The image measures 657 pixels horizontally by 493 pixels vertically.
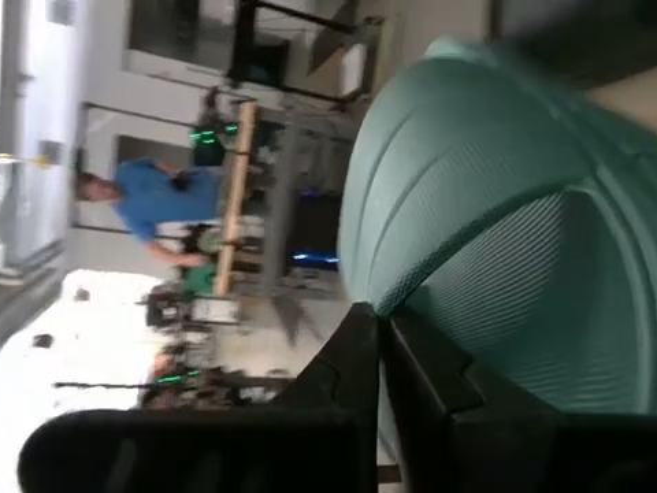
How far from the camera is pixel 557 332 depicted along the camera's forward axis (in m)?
0.115

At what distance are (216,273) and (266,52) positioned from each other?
3092 mm

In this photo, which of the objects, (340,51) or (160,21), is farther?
(340,51)

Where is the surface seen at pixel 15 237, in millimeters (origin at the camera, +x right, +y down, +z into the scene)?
(-2787, -79, 3952)

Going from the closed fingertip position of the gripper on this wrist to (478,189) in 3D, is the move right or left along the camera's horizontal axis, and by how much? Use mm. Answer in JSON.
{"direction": "right", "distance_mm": 22}

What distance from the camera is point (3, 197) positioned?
12.504 feet

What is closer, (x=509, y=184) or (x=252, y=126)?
(x=509, y=184)

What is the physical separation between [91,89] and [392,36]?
2686mm

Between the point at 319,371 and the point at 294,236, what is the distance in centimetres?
269.5

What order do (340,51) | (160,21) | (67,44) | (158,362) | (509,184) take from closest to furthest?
(509,184)
(160,21)
(340,51)
(67,44)
(158,362)

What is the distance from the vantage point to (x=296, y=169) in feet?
9.645

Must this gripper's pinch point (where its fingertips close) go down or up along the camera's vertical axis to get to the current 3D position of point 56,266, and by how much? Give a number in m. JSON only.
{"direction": "down", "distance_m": 0.166}

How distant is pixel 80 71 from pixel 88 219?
1.282 m

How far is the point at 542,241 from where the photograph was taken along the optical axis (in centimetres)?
11.3

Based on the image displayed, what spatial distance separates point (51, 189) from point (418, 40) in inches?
133.84

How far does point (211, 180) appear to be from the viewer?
10.111 feet

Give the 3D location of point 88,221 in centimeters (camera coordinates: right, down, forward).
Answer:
(-221.0, -23.2, 409.1)

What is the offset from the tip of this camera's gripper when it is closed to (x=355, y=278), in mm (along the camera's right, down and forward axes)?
(-4, -12, 13)

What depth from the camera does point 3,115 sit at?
3622 millimetres

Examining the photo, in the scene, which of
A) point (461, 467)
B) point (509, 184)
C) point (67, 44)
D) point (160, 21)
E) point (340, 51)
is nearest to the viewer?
point (461, 467)

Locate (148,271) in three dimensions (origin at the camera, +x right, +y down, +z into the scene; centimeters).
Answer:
(-175.7, 24.9, 434.3)

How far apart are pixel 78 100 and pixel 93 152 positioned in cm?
44.6

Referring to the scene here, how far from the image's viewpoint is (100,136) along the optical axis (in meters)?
3.944

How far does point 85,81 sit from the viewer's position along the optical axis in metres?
3.825

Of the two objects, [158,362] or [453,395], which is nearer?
[453,395]

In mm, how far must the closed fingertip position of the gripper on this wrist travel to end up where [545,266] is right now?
48

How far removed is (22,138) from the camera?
3.797 m
